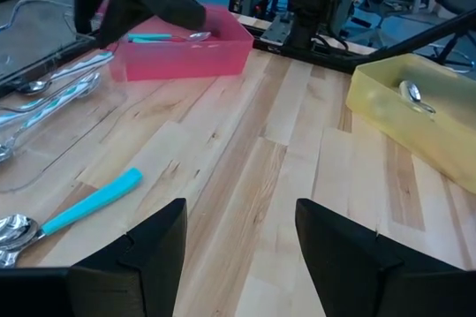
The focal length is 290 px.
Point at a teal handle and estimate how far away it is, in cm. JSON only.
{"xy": [111, 192], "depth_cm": 30.2}
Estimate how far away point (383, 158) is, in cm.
41.1
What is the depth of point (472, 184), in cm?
37.3
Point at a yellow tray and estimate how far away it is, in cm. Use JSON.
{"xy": [449, 136], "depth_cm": 37.7}
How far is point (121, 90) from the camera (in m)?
0.455
